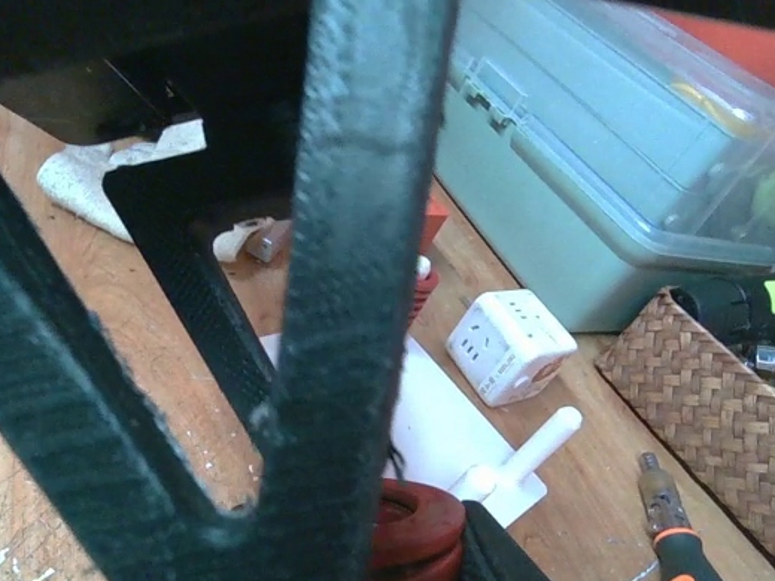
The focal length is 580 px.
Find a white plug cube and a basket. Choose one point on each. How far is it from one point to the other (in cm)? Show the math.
White plug cube: pixel (507, 344), depth ≈ 36.5 cm
Basket: pixel (742, 441), depth ≈ 38.9 cm
Offset across the image ≈ 18.0 cm
Depth offset = 38.9 - 36.5 = 2.4 cm
Total distance = √(offset across the image² + depth offset²) = √(18.0² + 2.4²) = 18.2 cm
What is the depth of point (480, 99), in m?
0.55
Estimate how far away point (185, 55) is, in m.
0.10
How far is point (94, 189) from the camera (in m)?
0.36
